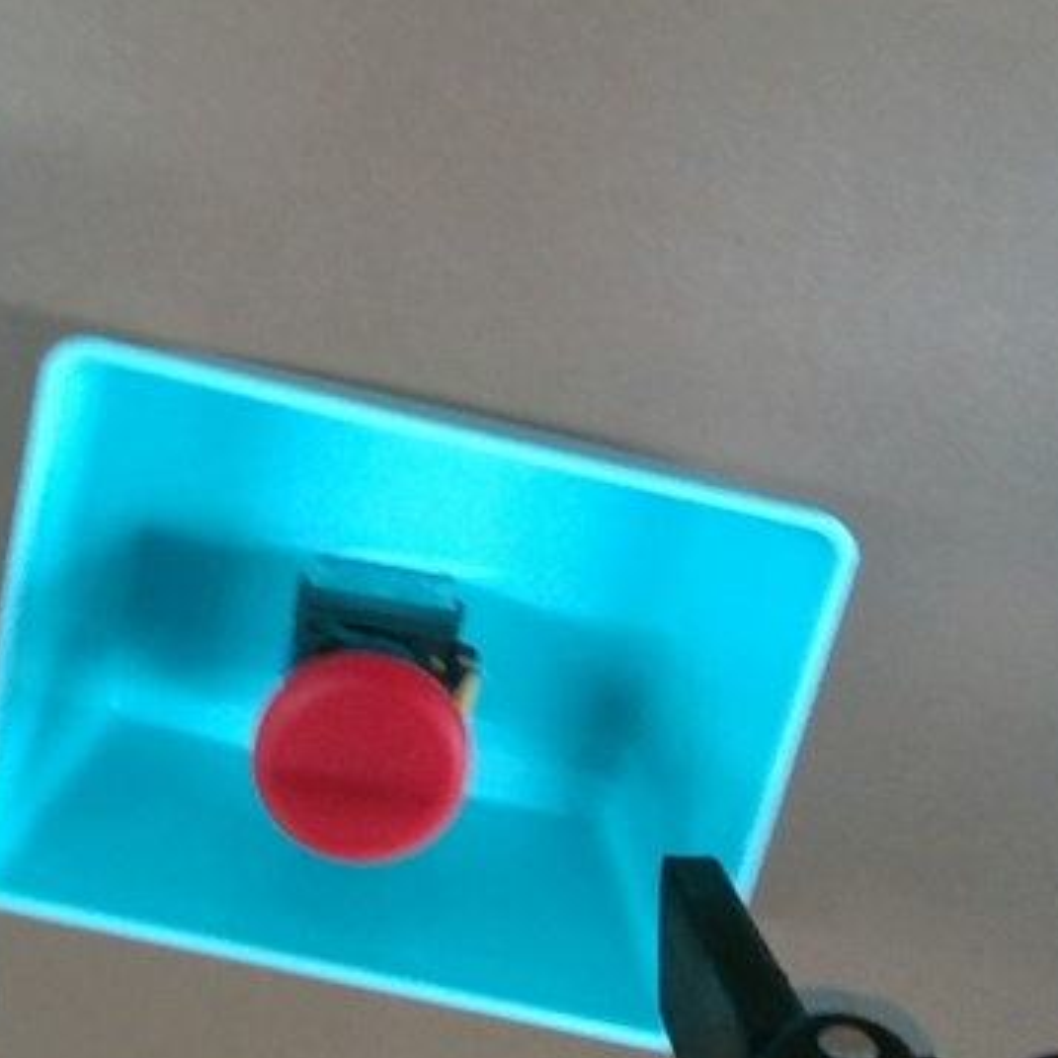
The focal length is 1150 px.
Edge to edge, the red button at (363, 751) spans 3.6 centimeters.
